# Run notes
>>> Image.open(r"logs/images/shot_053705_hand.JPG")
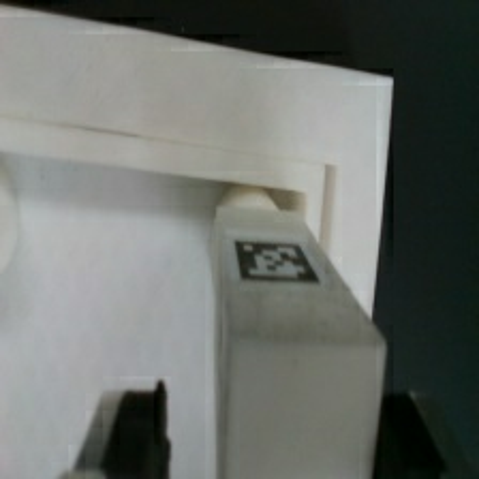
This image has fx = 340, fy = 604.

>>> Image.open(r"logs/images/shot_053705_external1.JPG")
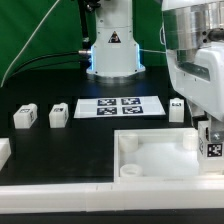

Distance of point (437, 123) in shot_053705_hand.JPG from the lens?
Approx. 16.1 cm.
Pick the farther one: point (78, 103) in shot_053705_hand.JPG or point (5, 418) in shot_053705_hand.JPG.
Point (5, 418) in shot_053705_hand.JPG.
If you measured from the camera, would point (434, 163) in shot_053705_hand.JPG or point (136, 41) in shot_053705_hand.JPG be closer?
Point (136, 41) in shot_053705_hand.JPG.
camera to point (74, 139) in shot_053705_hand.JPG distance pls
Approx. 11.7 cm.
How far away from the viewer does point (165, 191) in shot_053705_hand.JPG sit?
Approx. 14.9 cm.
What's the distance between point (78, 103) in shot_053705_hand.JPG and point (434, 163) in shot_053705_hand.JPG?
Approx. 15.6 cm.
